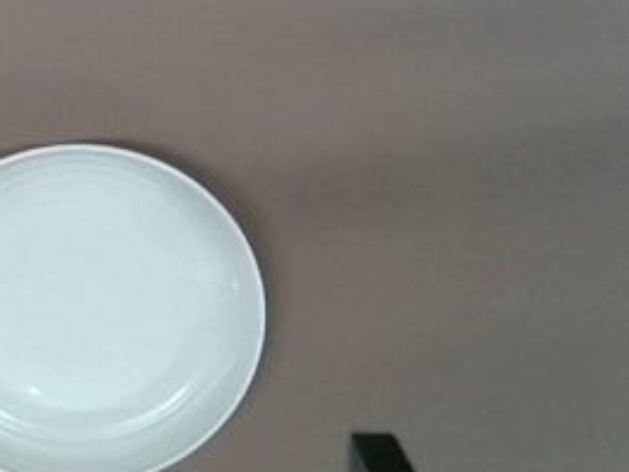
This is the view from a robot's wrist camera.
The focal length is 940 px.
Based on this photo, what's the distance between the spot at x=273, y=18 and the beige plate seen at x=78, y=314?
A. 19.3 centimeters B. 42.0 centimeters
A
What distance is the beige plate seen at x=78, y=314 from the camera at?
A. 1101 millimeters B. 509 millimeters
B
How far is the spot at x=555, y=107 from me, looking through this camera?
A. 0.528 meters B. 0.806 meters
A
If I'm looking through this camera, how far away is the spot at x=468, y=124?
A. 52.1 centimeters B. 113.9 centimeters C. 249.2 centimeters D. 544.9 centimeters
A
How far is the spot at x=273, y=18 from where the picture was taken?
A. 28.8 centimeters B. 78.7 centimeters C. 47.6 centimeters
C
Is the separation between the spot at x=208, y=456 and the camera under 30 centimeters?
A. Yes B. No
B
